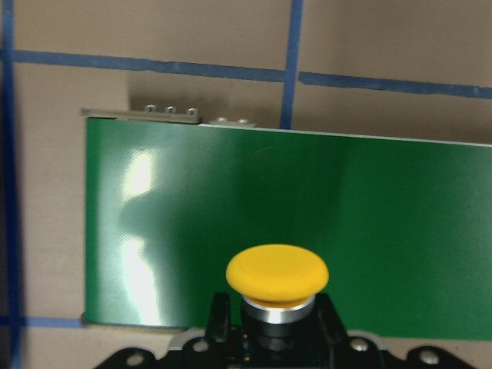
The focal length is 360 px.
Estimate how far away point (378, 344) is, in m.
0.11
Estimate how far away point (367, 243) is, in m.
0.26
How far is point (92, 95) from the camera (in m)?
0.31
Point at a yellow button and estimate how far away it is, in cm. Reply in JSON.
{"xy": [275, 274], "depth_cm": 14.3}
